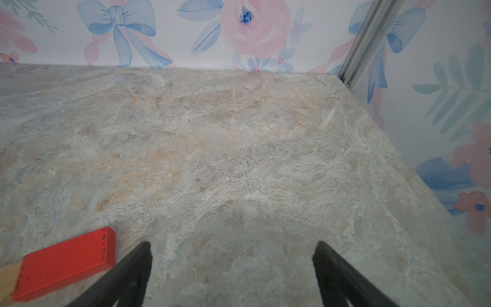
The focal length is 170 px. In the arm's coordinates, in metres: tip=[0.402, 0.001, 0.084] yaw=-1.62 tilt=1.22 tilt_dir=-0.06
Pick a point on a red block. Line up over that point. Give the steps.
Red block: pixel (66, 263)
Where the gripper would land: (231, 278)
Offset right in the image ≈ -0.134 m
Offset up in the image ≈ 0.004 m
Image right, in the arm's axes = (cos(yaw), sin(yaw)) = (cos(-1.62), sin(-1.62)) = (-0.049, -0.999)
Image up, in the arm's axes = (-sin(yaw), cos(yaw)) = (0.999, -0.049)
Move = offset right × image right + offset up × image up = -0.134 × (-0.049, -0.999) + 0.004 × (0.999, -0.049) = (0.011, 0.134) m
Goal = tip + move = (0.402, 0.001) + (0.011, 0.134) = (0.413, 0.135) m
Length of the move = √(0.011² + 0.134²) = 0.134 m
Lined up to begin with (within 0.02 m)? 0.134 ≥ 0.02, so no
